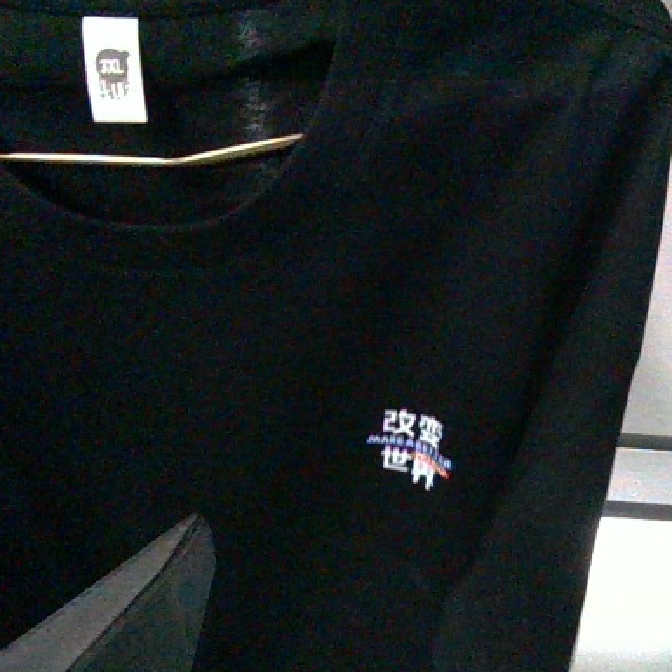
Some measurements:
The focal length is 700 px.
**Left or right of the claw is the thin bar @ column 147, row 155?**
My answer: left.

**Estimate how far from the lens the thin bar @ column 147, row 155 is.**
Maybe 23.4 cm.

